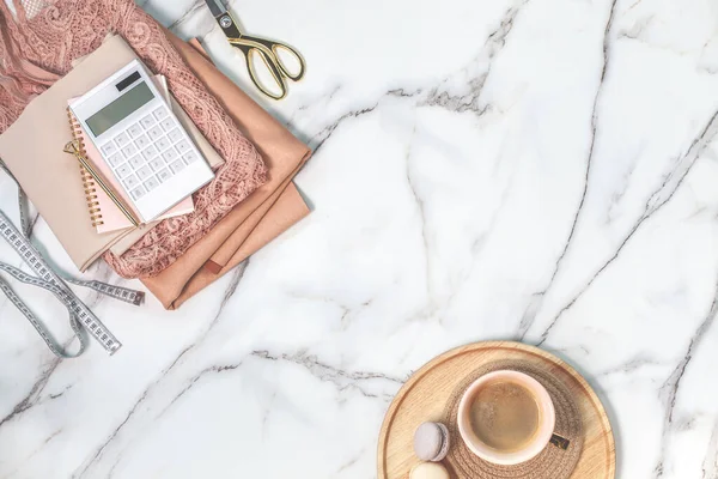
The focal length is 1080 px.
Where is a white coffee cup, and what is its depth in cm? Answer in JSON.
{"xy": [527, 444], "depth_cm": 94.9}
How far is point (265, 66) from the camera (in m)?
1.096
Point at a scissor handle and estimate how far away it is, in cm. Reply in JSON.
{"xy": [269, 61], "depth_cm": 109.2}
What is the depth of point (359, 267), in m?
1.072
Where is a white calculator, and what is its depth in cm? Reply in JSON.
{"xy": [141, 141], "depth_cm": 102.1}
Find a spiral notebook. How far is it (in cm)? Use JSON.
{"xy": [101, 198], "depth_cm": 102.8}
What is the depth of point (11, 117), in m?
1.065
